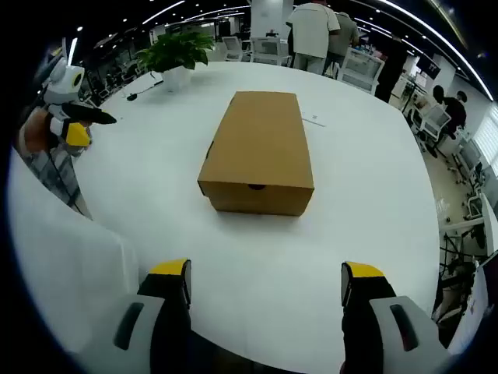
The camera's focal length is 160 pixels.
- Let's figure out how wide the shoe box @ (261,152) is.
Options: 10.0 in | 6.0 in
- 6.0 in
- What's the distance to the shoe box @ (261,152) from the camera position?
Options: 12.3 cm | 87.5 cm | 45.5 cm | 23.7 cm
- 23.7 cm
